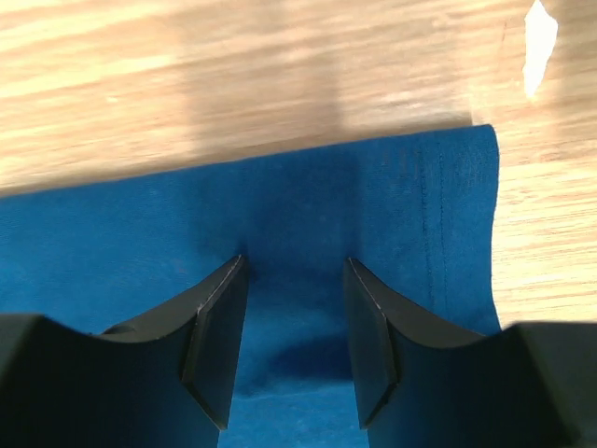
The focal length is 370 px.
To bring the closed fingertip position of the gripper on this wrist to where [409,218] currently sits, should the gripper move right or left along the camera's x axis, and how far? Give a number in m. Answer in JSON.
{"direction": "right", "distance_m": 0.046}

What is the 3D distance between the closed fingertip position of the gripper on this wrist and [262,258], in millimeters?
13

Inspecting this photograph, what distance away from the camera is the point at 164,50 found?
0.433 feet

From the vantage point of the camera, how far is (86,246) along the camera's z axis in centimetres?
15.4

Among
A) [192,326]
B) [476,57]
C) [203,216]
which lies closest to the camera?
[192,326]

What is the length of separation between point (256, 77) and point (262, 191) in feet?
0.138

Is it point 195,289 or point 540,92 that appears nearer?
point 195,289

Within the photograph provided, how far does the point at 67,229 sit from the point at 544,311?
20.4 centimetres

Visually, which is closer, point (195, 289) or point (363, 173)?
point (195, 289)

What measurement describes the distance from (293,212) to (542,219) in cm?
9.8

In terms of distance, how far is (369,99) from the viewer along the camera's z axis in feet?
0.434

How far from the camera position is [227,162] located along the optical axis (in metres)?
0.141

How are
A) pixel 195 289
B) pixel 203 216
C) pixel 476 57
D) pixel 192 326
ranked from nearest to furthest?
1. pixel 192 326
2. pixel 195 289
3. pixel 476 57
4. pixel 203 216

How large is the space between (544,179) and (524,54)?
0.151ft

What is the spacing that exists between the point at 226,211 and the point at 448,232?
8.8cm

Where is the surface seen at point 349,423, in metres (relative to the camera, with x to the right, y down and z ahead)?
(0.024, 0.095, 0.173)

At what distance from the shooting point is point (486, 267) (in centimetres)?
14.7

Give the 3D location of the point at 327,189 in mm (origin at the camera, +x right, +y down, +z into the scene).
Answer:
(11, -13, 141)

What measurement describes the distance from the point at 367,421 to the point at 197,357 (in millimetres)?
50

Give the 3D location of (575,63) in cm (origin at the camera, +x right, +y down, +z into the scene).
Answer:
(9.5, -5.5, 12.4)

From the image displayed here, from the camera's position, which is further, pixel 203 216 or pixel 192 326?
pixel 203 216

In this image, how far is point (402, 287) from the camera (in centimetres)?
15.2

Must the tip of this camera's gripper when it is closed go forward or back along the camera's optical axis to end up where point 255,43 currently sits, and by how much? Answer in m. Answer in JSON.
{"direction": "back", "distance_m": 0.020}

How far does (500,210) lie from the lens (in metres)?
0.142

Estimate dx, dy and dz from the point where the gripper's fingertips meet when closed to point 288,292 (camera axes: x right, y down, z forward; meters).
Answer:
(-0.002, 0.011, 0.006)

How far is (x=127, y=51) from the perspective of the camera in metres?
0.133

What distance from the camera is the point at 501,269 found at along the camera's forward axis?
0.488 feet
